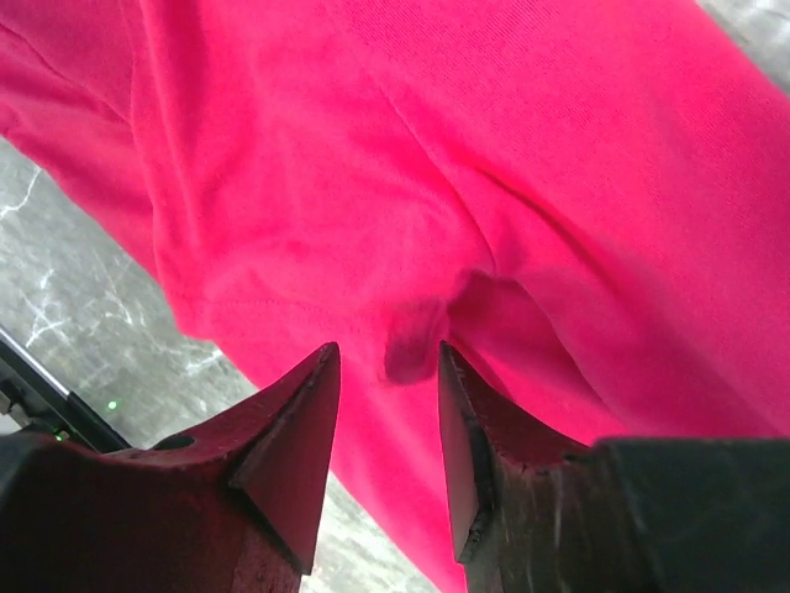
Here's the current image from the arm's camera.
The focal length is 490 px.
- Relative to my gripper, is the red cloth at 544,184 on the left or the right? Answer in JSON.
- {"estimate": "right"}
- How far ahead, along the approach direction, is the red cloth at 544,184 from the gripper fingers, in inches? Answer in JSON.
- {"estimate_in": 0.8}
